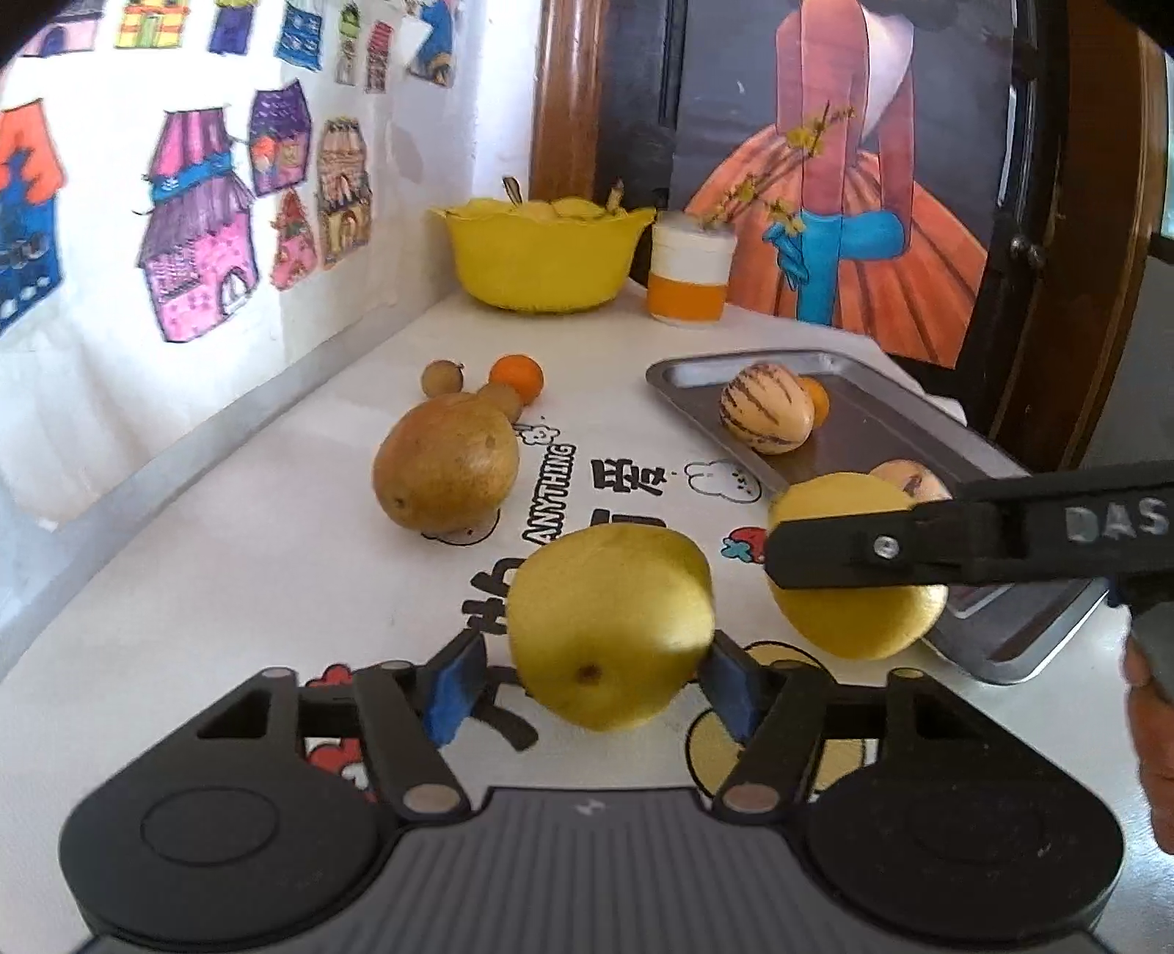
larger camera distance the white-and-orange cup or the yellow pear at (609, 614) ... The white-and-orange cup.
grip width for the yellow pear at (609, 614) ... 4.9 cm.
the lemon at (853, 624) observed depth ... 13.7 cm.
